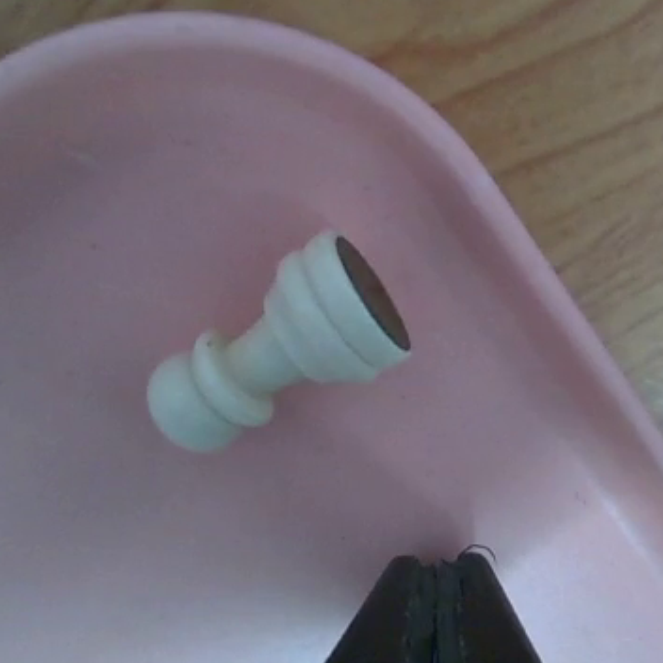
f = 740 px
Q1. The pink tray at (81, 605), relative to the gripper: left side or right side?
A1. left

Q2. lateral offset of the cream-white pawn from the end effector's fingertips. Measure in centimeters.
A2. left: 1.1 cm

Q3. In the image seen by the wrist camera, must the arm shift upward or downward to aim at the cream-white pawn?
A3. up

